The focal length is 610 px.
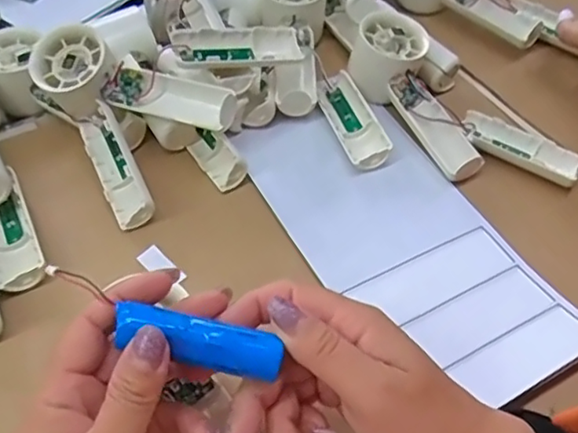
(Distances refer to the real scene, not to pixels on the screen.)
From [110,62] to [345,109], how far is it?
0.185m

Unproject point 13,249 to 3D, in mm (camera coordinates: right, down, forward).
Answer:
(-184, 22, 405)

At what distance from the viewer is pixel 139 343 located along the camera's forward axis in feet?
0.817

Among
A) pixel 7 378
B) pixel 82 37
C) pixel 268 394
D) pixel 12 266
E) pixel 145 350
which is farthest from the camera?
pixel 82 37

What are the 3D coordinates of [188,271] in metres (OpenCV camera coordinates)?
(-0.068, 0.037, 0.407)

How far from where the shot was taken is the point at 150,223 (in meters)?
0.428

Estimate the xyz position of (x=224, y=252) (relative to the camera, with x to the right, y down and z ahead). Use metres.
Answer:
(-0.045, 0.025, 0.418)

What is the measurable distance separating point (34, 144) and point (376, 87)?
278 millimetres

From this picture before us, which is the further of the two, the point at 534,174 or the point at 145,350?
the point at 534,174

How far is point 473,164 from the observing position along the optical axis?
457 mm

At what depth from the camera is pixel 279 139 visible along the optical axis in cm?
48.0

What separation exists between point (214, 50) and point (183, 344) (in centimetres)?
26.5

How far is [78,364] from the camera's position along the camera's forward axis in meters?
0.257

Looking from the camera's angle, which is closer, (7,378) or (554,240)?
(7,378)

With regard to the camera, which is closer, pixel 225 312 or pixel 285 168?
pixel 225 312

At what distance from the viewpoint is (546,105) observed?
543 millimetres

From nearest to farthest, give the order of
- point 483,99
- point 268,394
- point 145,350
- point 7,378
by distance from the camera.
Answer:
1. point 145,350
2. point 268,394
3. point 7,378
4. point 483,99

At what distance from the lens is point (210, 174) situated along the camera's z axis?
1.502 ft

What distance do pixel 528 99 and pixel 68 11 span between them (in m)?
0.547

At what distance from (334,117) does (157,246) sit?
0.577ft

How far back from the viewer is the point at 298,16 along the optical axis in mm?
523

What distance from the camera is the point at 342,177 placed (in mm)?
458

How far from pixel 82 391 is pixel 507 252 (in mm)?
292
